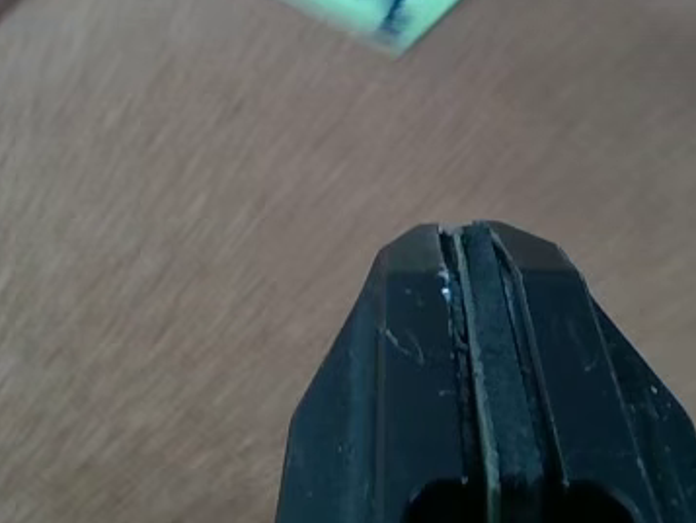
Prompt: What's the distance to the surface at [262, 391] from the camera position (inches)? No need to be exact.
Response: The surface at [262, 391] sits about 6 inches away.

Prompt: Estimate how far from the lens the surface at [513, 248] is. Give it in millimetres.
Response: It's 81 millimetres away.

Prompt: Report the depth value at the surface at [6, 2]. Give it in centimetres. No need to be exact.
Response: The depth is 24 centimetres.

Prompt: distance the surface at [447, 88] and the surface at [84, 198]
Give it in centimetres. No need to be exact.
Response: Estimated: 11 centimetres.

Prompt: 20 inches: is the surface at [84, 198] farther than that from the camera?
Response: Nope.

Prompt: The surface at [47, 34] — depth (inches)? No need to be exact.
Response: Maybe 9 inches.

